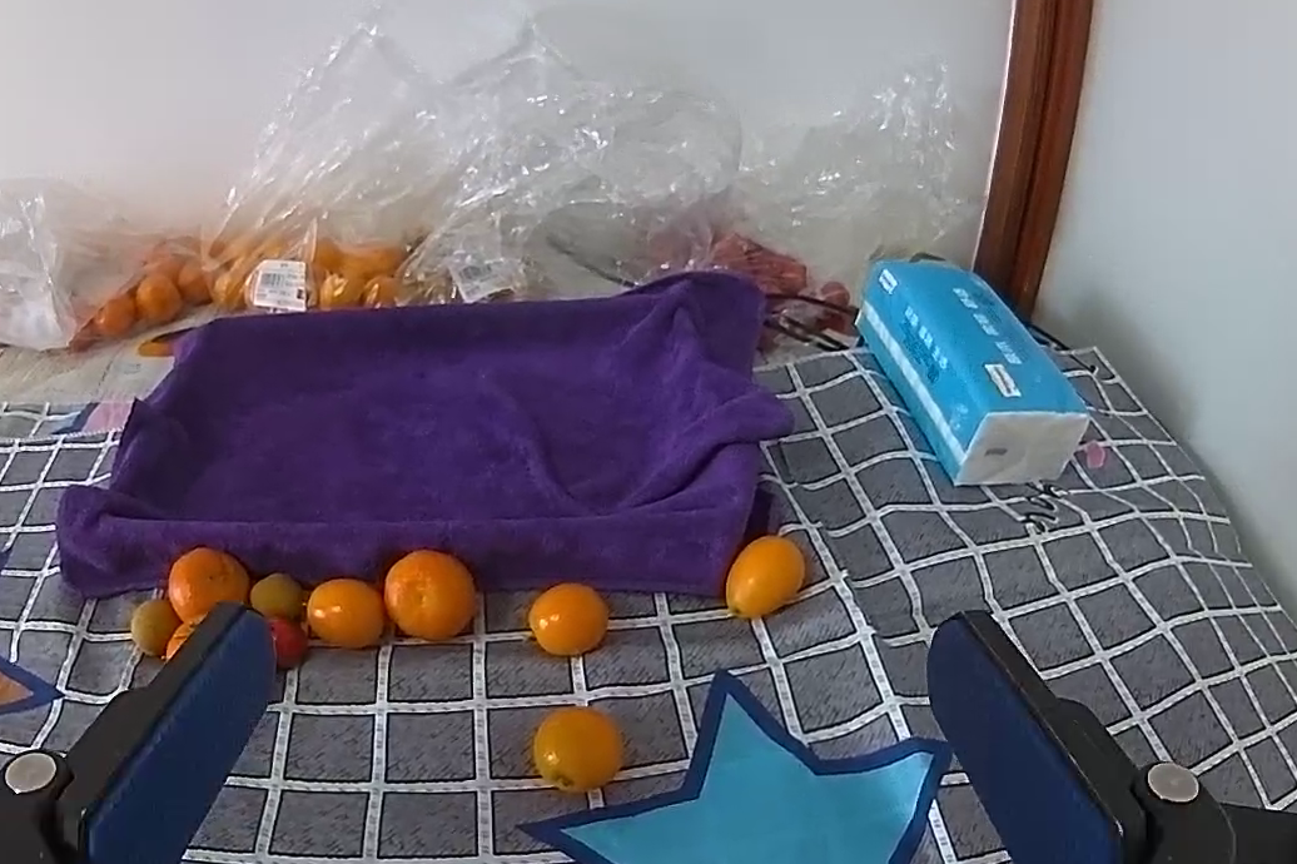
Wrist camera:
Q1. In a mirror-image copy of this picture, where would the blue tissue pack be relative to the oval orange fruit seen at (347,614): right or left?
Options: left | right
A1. left

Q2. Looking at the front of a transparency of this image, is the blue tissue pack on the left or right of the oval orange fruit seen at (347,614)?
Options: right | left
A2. right

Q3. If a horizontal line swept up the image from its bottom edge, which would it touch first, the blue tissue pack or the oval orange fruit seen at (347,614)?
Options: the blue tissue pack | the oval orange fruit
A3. the oval orange fruit

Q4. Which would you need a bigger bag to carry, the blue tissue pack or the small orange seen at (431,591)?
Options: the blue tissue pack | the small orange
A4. the blue tissue pack

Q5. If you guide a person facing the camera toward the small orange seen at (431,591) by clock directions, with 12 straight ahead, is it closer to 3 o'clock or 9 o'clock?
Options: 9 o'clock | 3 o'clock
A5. 3 o'clock

